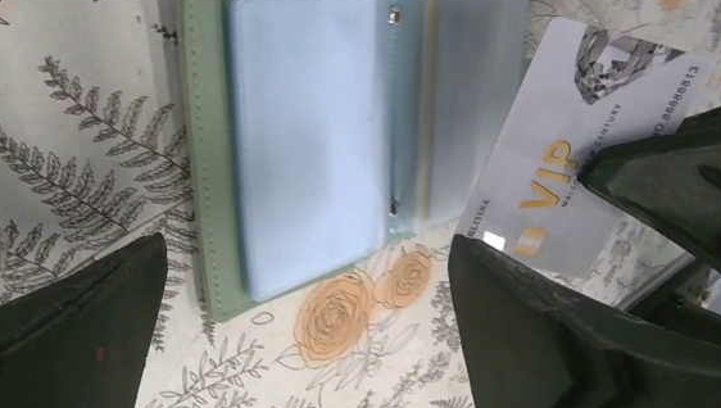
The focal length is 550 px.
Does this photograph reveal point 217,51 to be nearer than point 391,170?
Yes

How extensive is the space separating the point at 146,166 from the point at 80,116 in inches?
0.89

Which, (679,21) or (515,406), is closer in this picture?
(515,406)

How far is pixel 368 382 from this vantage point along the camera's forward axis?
0.814 ft

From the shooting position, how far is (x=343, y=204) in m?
0.189

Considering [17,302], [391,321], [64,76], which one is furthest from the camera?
[391,321]

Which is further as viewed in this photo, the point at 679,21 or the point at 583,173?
the point at 679,21

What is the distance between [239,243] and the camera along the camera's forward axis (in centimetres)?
17.1

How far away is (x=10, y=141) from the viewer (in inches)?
4.82

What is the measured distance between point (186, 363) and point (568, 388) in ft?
0.430

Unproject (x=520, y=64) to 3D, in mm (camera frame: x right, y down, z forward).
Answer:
(68, -60, 240)

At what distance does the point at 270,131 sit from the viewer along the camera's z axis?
0.527 feet

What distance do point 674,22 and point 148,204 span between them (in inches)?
13.42

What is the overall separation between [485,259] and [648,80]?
90 millimetres

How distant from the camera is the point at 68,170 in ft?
0.438

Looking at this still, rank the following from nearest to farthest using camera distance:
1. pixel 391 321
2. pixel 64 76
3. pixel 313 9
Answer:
pixel 64 76
pixel 313 9
pixel 391 321

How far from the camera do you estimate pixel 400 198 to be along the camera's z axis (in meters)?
0.213

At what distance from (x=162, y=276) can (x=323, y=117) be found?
6.9cm

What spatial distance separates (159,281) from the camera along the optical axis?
13.7 cm

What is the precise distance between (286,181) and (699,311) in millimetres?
426

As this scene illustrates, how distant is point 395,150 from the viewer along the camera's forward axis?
0.203m

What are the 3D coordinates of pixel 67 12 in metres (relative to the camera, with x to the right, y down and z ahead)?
(-0.069, -0.045, 0.122)

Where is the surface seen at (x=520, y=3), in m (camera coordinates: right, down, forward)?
(0.064, -0.082, 0.226)
